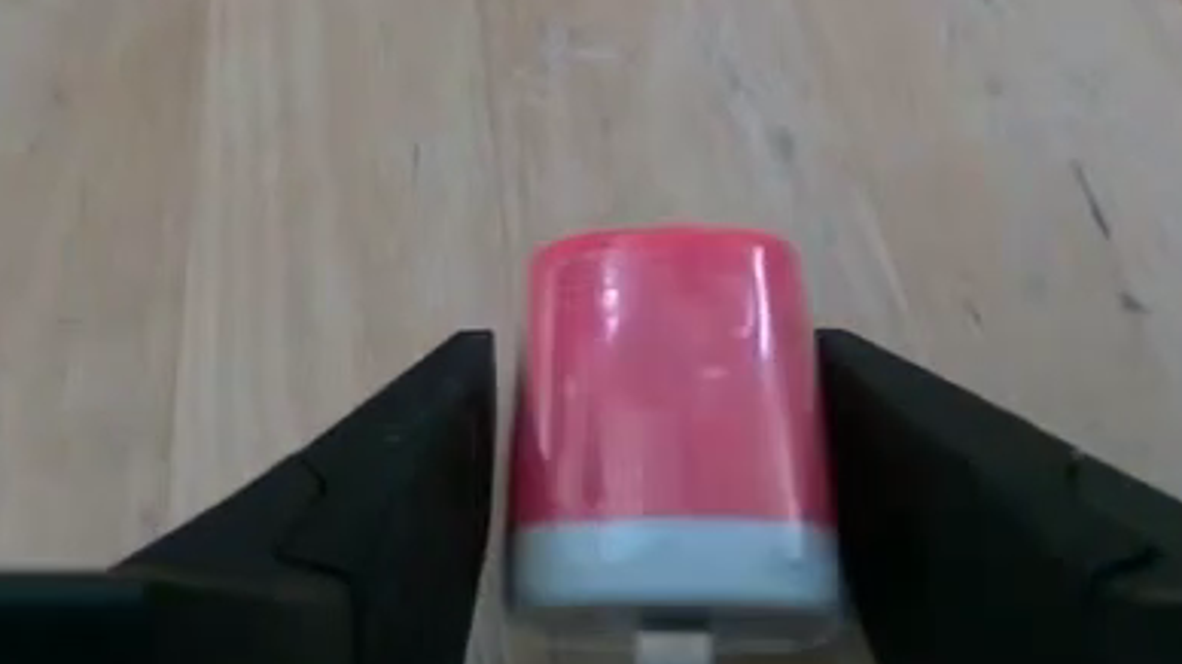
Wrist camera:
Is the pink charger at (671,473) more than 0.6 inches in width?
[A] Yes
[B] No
A

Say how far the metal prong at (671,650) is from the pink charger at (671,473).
0.6 inches.

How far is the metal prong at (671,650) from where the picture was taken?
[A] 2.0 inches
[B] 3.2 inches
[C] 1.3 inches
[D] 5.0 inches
B

